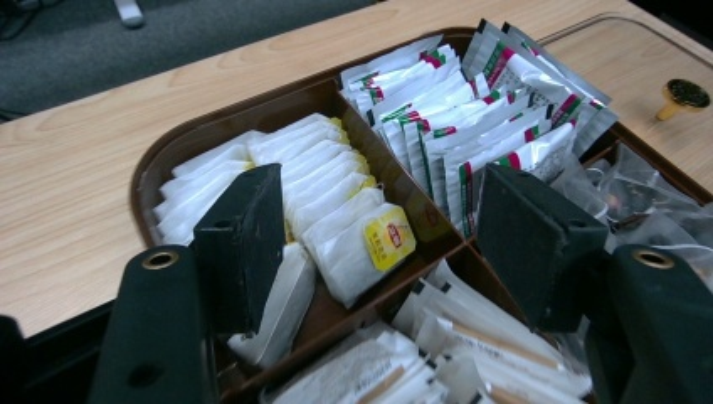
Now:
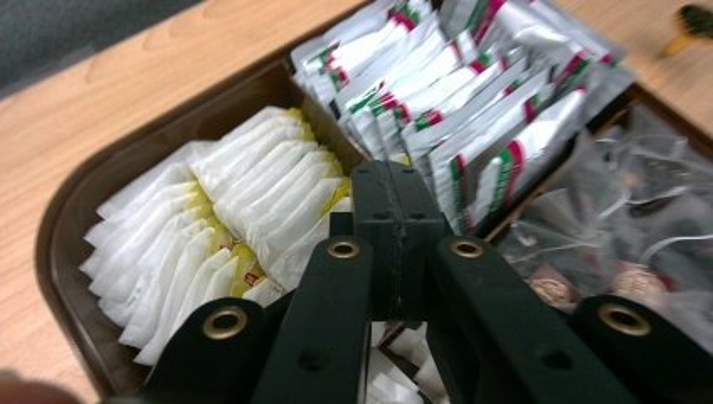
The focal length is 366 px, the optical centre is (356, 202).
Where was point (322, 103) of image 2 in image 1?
[360, 112]
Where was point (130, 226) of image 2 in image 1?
[196, 185]
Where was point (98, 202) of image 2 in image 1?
[174, 164]
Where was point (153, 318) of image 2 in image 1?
hidden
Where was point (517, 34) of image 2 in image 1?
[522, 78]
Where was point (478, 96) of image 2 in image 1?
[487, 120]
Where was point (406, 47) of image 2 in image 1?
[432, 80]
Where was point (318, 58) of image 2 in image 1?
[361, 81]
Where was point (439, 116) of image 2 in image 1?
[454, 130]
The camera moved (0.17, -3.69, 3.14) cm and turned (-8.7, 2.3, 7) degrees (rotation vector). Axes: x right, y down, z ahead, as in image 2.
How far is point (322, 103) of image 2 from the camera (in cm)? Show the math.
Same point in image 1: (360, 112)
Lens distortion: small
Without the rotation = (360, 112) rotated by (8.7, -2.3, -7) degrees = (330, 51)
Parallax in y = 51 - 103 = -52 px
Pixels from centre = 51 - 202 = -151 px
Depth = (focal length * move down - pixels from centre * move ahead) / parallax = (366 * (-3.69) - (-151) * 3.14) / (-52) = (-1350.54 - (-474.14)) / (-52) = -876.4 / (-52) = 16.9 cm
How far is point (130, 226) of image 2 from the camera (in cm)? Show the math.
Same point in image 1: (196, 185)
Lens distortion: small
Without the rotation = (196, 185) rotated by (8.7, -2.3, -7) degrees = (171, 149)
Parallax in y = 149 - 226 = -77 px
Pixels from centre = 149 - 202 = -53 px
Depth = (focal length * move down - pixels from centre * move ahead) / parallax = (366 * (-3.69) - (-53) * 3.14) / (-77) = (-1350.54 - (-166.42)) / (-77) = -1184.12 / (-77) = 15.4 cm
